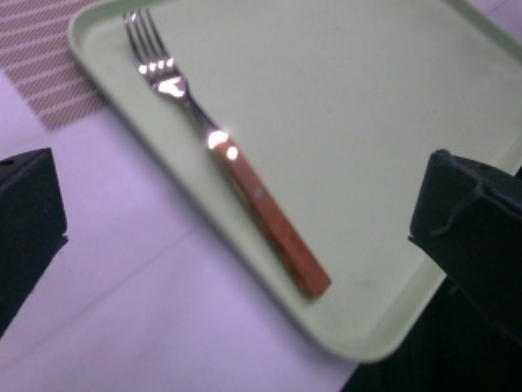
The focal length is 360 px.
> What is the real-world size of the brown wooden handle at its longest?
0.103 m
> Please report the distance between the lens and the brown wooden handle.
0.187 m
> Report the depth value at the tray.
0.270 m
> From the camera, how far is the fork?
0.228 m
